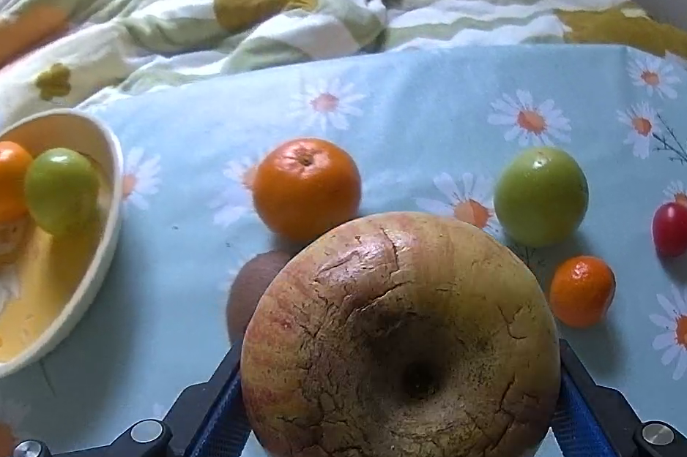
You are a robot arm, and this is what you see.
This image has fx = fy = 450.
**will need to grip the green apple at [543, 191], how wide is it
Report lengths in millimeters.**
53 mm

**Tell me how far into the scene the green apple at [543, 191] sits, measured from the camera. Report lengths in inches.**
8.7 in

